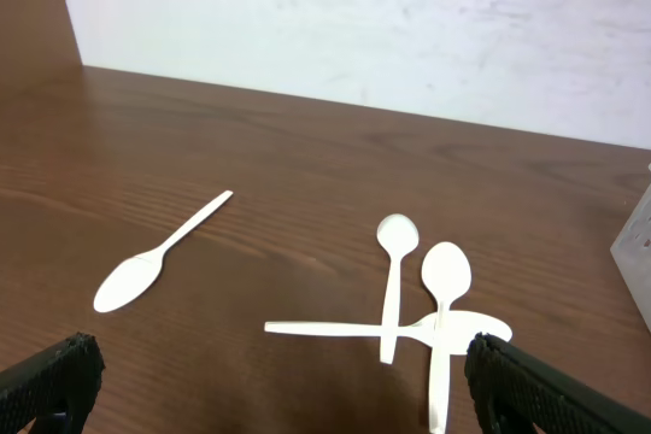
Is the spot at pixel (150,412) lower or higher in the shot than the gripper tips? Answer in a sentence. In the shot, the spot at pixel (150,412) appears lower than the gripper tips.
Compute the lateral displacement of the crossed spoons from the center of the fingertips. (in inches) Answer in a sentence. To line the gripper up with the crossed spoons, it needs to move 5.3 inches to the right.
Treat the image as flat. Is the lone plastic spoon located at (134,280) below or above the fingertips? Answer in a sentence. In the image, the lone plastic spoon located at (134,280) is above the fingertips.
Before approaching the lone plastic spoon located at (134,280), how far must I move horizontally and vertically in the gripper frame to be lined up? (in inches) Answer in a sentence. The gripper should go 4.5 inches to the left and 4.2 inches down.
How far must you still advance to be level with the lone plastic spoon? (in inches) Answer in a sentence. In the pointing direction, the distance still to close between the jaws and the lone plastic spoon is 7.2 inches.
